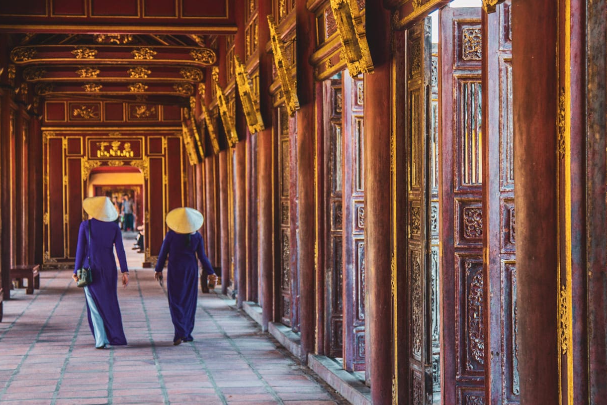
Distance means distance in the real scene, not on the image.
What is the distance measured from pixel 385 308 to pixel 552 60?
99.1 inches

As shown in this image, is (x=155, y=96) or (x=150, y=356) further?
(x=155, y=96)

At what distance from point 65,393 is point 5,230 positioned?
303 inches

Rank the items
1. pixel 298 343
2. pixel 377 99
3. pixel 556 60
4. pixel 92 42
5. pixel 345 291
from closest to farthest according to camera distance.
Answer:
pixel 556 60 < pixel 377 99 < pixel 345 291 < pixel 298 343 < pixel 92 42

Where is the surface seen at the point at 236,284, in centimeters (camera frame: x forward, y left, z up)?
(1302, 99, -122)

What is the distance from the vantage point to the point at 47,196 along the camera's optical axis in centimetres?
2235

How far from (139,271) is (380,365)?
50.9 feet

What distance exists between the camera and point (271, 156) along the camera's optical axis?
982 centimetres

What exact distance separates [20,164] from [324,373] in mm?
10958

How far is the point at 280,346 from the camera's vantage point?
8834mm

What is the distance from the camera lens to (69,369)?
24.5ft

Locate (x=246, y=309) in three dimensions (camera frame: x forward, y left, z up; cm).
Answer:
(1170, 76, -143)

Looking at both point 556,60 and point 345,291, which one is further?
point 345,291

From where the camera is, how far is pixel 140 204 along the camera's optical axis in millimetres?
40530

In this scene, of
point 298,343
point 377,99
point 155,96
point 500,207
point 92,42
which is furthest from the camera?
point 155,96

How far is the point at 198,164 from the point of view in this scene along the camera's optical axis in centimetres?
1907

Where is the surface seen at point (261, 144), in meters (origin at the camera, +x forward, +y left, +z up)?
(10.02, 0.48, 0.66)

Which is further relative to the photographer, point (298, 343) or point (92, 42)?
point (92, 42)

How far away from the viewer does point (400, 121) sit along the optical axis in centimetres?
515

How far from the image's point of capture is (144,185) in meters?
23.2

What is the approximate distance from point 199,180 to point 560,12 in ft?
52.8

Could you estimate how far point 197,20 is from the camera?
40.0ft

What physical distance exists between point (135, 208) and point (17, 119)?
28.2m
